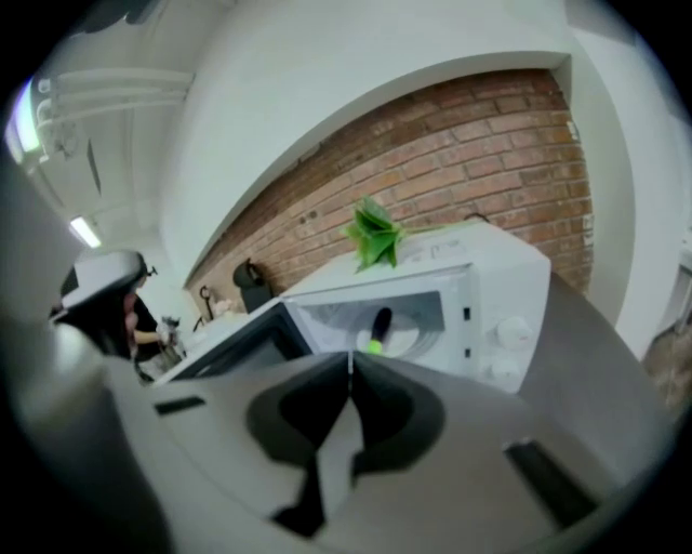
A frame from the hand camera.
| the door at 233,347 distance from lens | 23.1cm. |
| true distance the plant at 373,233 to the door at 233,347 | 31.4cm. |
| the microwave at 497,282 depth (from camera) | 12.5cm. |
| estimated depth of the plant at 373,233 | 27.0cm. |
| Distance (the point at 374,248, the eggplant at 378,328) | 21.6cm. |
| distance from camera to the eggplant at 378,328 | 37.7cm. |
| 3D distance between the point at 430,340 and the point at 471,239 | 22.3cm. |
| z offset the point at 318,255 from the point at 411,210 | 24.3cm. |
